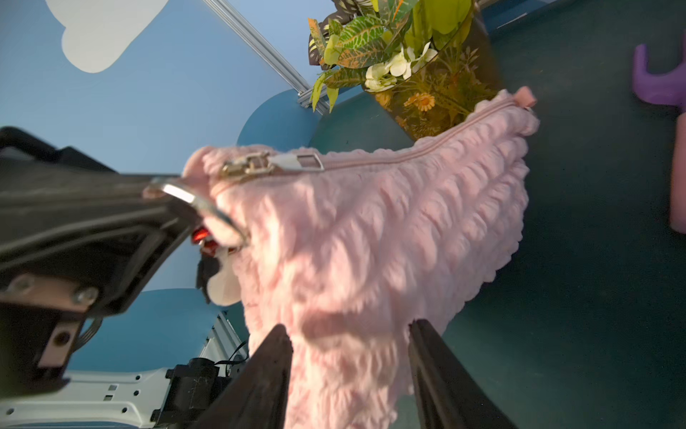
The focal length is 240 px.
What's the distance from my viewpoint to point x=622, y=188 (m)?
Approximately 0.232 m.
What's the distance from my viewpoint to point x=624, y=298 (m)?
Approximately 0.201 m.
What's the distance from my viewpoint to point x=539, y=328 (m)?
Approximately 0.227 m.
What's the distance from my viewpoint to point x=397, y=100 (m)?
Approximately 0.318 m.
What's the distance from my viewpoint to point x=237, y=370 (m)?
Approximately 0.498 m.
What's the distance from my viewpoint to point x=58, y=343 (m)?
Approximately 0.121 m.
